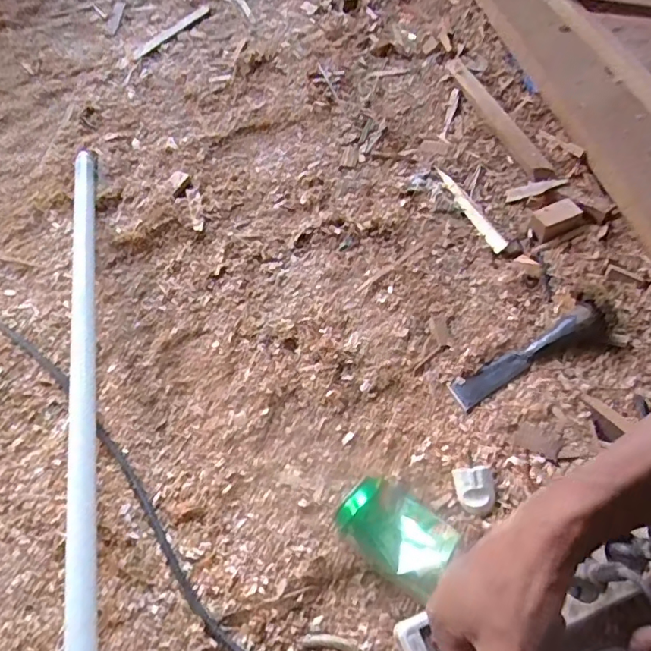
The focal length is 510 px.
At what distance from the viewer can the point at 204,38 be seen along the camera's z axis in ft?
3.202

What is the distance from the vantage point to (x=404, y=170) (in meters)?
0.734

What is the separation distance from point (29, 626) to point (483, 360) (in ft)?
1.659

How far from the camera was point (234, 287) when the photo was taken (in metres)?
0.643

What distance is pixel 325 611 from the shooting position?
18.05 inches

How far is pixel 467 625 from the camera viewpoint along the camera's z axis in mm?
293

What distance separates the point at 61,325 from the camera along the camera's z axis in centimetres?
62.4

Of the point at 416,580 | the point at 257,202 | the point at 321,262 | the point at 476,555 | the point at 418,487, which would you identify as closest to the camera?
the point at 476,555

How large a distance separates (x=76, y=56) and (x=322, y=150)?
527mm

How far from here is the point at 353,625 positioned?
45.3 cm

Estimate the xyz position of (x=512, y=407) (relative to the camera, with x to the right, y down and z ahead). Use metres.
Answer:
(0.196, 0.086, 0.537)

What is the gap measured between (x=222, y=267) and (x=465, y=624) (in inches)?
19.32

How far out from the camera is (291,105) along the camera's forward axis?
82.6 centimetres

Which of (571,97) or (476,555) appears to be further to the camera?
(571,97)

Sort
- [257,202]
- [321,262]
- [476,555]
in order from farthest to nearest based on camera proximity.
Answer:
[257,202]
[321,262]
[476,555]

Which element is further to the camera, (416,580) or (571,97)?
(571,97)

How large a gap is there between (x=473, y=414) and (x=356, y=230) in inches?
10.90

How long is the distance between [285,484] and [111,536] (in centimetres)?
17.3

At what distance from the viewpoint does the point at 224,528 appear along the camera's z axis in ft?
1.624

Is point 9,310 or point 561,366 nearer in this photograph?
point 561,366

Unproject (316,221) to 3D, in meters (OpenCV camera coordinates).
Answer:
(-0.013, -0.139, 0.691)

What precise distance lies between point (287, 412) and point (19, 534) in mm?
284

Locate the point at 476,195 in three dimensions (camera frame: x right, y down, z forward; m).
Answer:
(0.205, -0.176, 0.694)
